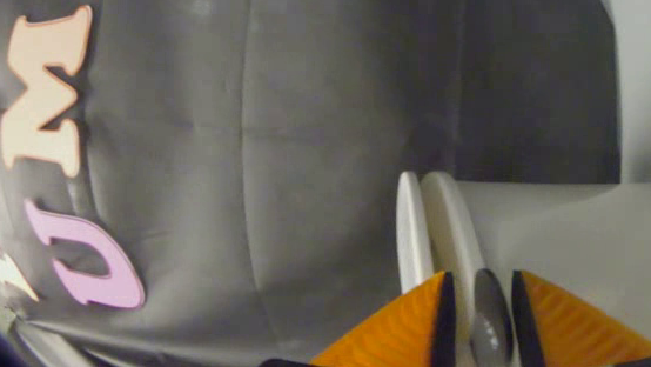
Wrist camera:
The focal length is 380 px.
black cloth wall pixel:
(334, 64)
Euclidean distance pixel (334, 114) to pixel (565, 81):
13.6 inches
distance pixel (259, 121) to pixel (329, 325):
16.4 inches
